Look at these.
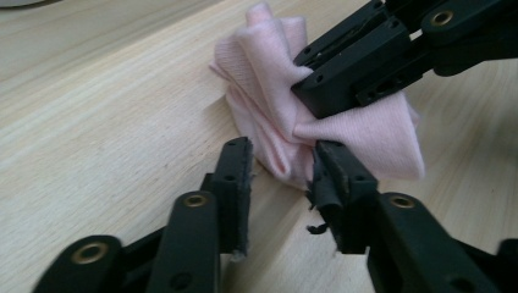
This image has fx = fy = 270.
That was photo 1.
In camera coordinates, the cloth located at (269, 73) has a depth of 9.0 cm.
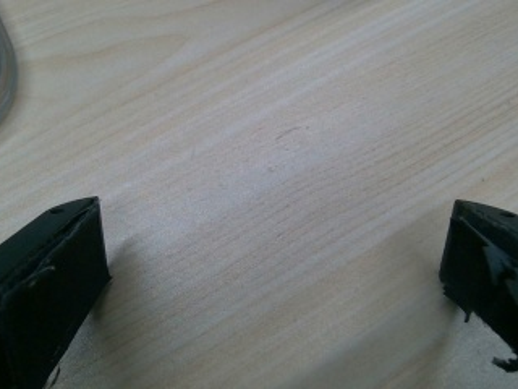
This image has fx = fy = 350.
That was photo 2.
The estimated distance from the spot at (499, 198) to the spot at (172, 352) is 10.6 cm.
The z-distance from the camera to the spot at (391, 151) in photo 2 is 11.8 cm.
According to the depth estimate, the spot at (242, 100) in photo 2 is 12.6 cm from the camera.
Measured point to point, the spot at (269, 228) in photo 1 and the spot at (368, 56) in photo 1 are 7.3 cm apart.
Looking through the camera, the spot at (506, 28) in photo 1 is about 6.8 cm away.
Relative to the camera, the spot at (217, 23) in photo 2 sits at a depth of 14.2 cm.
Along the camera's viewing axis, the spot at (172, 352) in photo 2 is 8.9 cm out.
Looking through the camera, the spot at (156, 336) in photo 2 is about 9.1 cm away.
